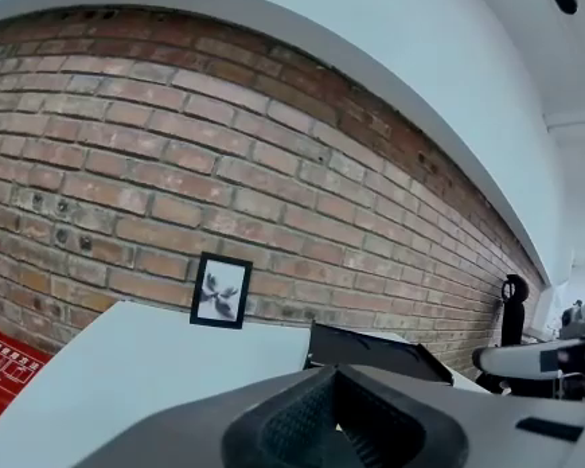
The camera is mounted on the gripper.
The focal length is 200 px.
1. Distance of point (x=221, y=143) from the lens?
0.441 metres.
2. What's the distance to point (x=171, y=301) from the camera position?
0.419 metres.
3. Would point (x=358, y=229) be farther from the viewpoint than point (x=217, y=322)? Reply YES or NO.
YES.
